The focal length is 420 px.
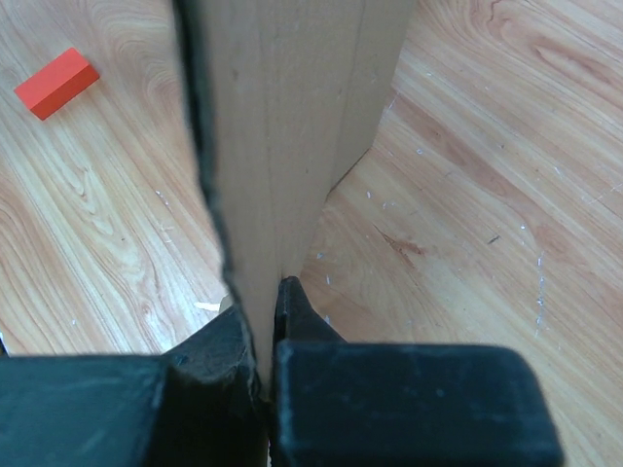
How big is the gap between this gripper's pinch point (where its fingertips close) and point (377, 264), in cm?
8.8

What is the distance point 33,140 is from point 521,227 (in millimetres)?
307

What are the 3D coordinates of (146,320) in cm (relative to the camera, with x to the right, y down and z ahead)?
(-8.9, 4.7, 22.2)

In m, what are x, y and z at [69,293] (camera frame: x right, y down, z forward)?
(-0.137, 0.034, 0.231)

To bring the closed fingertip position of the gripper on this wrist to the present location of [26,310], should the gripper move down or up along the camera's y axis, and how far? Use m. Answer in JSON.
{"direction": "down", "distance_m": 0.027}

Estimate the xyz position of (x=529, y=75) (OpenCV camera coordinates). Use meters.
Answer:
(0.133, -0.097, 0.258)

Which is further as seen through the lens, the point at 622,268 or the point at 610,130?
the point at 610,130

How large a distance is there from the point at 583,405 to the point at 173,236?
0.221m

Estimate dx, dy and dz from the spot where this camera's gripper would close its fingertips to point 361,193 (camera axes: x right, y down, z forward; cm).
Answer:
(4.0, -4.0, 9.0)

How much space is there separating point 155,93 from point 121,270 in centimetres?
12.4

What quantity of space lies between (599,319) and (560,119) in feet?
0.378

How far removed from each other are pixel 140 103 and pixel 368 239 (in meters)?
0.178

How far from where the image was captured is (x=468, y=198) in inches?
9.16

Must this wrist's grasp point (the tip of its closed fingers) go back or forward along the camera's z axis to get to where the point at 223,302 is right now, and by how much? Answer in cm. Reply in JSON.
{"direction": "forward", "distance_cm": 7.0}

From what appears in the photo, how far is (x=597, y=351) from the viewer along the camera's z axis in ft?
0.658

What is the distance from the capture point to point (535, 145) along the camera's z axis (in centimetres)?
24.1

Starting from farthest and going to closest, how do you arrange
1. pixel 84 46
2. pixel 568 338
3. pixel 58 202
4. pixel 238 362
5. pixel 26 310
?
pixel 84 46
pixel 58 202
pixel 26 310
pixel 568 338
pixel 238 362

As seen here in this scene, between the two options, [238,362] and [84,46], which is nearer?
[238,362]

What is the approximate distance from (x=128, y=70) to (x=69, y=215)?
112 millimetres

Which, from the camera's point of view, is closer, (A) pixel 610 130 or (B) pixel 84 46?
(A) pixel 610 130

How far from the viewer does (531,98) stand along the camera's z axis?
0.252 m

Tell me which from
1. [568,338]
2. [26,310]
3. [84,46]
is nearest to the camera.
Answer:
[568,338]

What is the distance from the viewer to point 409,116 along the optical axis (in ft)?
0.834

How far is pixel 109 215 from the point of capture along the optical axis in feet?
0.808

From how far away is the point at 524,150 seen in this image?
24.1cm

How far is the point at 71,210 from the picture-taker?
24.9 centimetres

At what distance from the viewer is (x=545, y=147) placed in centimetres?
24.0
